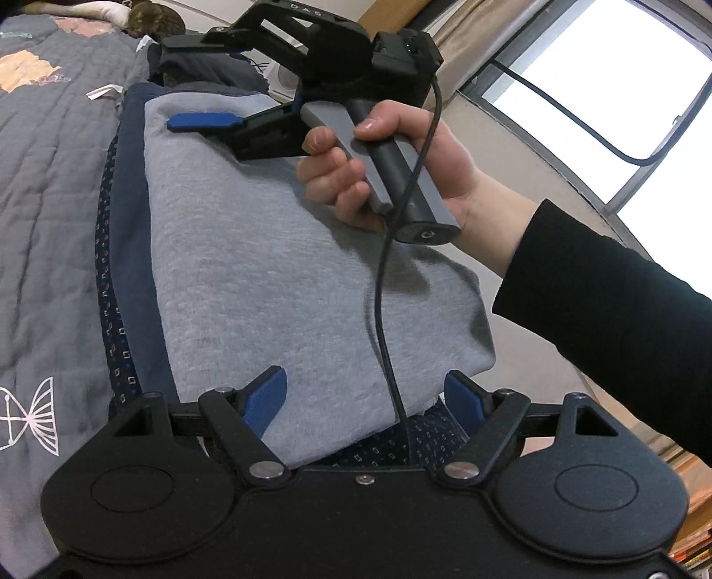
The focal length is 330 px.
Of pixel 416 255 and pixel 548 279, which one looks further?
pixel 416 255

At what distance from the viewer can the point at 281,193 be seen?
0.689 feet

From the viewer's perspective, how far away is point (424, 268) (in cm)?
25.2

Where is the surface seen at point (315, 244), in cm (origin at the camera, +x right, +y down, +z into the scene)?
(-3.0, -2.9, 19.9)

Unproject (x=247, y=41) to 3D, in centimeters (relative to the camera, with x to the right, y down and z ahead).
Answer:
(-6.3, -13.3, 13.1)

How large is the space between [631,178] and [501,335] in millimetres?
739

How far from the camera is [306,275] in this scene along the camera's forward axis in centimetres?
18.3

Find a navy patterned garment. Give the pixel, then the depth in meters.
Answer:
(109, 311), 0.172 meters

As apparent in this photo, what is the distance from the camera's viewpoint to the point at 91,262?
201 millimetres

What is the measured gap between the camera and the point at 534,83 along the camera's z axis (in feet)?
3.424

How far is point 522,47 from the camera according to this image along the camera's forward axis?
1.037m

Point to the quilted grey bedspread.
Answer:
(49, 187)

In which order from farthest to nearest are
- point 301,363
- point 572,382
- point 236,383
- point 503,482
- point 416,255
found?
point 572,382, point 416,255, point 301,363, point 236,383, point 503,482

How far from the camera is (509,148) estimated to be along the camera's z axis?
1.023m

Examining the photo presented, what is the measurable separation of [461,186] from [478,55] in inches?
48.06

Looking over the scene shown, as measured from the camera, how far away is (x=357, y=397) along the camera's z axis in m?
0.164

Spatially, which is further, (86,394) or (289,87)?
(289,87)

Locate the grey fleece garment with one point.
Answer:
(267, 285)

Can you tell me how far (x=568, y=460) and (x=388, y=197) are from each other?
14.5cm

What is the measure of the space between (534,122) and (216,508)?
1.407 m
